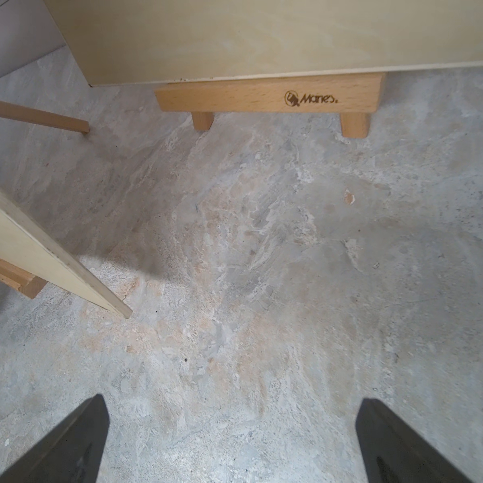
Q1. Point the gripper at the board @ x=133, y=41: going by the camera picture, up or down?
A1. Up in the wrist-cam view.

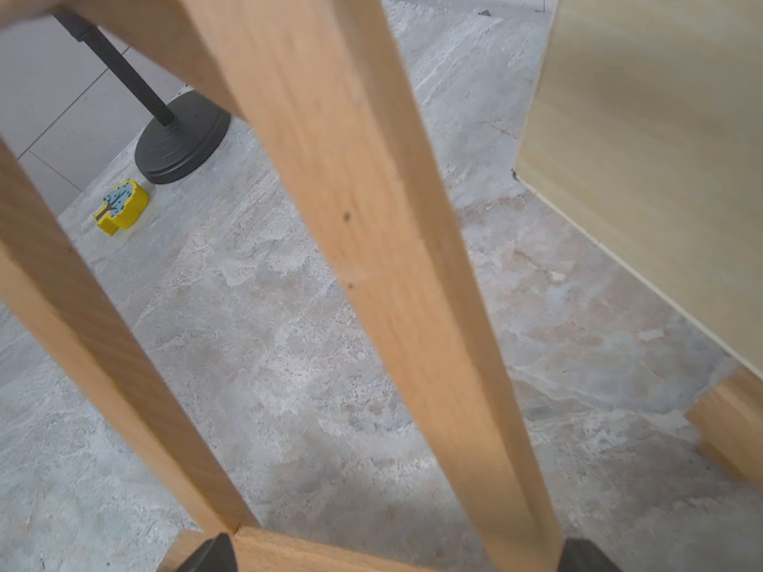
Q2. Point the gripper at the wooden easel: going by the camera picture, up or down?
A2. Up in the wrist-cam view.

